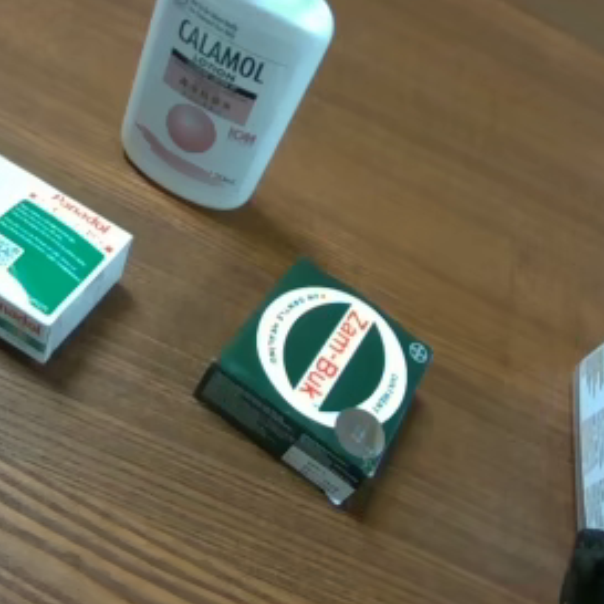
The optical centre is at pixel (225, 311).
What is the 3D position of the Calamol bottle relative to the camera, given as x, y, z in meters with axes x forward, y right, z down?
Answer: (0.239, 0.007, -0.097)
